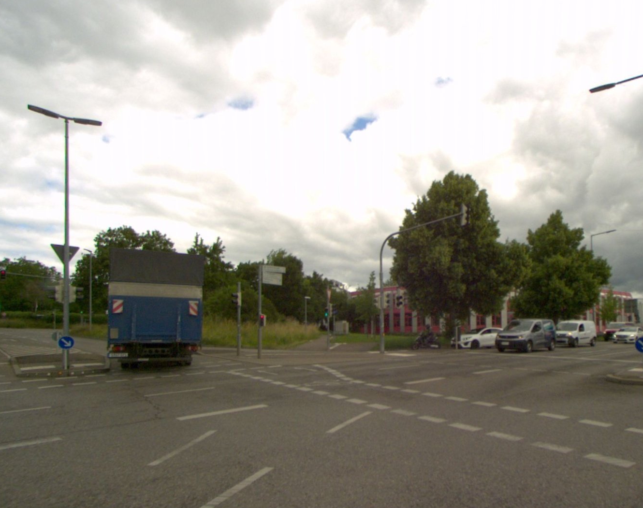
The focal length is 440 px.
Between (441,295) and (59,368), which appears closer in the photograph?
(59,368)

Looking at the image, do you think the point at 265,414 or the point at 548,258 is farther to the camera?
the point at 548,258

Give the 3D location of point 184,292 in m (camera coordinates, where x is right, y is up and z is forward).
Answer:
(-4.08, -1.28, 14.72)

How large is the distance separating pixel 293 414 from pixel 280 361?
417 inches

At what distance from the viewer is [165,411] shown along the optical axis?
28.8 feet

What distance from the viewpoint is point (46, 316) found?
81756mm

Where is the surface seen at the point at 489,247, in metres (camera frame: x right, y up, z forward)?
(11.92, 0.60, 29.82)

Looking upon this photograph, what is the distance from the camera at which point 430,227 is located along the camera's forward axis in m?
33.7

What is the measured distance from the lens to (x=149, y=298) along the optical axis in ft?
47.1

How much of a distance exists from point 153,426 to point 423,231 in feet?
80.1

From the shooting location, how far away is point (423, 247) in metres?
29.4

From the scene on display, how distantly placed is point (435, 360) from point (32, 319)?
82434 mm

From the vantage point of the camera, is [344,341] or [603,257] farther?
[603,257]

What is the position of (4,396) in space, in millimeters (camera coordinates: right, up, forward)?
(-7275, -3429, 11524)

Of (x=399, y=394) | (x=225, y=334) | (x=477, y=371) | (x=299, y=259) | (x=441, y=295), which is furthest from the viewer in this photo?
(x=299, y=259)

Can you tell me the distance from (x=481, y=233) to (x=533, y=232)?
16.7m

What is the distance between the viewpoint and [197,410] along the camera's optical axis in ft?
28.7

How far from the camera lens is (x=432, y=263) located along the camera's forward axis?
2843 cm

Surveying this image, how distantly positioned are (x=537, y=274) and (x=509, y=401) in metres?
32.9

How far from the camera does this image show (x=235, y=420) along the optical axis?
25.2ft

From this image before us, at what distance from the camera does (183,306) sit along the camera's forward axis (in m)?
14.6

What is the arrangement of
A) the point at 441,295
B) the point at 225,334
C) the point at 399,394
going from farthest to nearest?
the point at 225,334 → the point at 441,295 → the point at 399,394

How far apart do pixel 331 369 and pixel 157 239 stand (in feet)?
133
